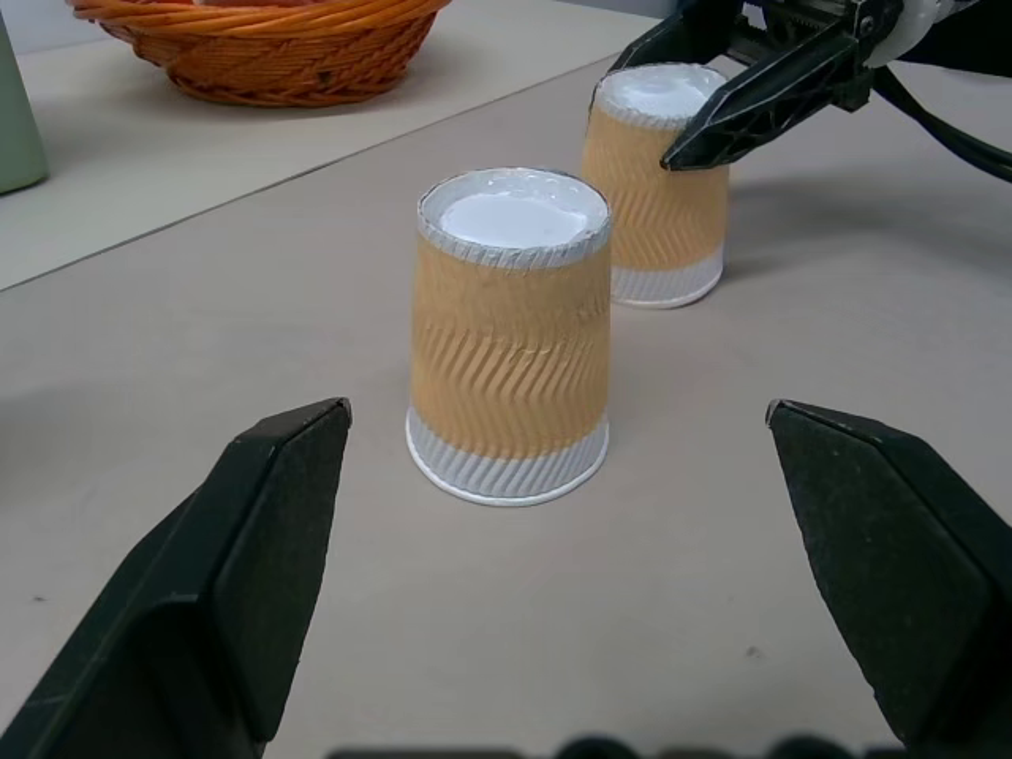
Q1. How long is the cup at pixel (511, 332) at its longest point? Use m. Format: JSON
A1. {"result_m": 0.104}

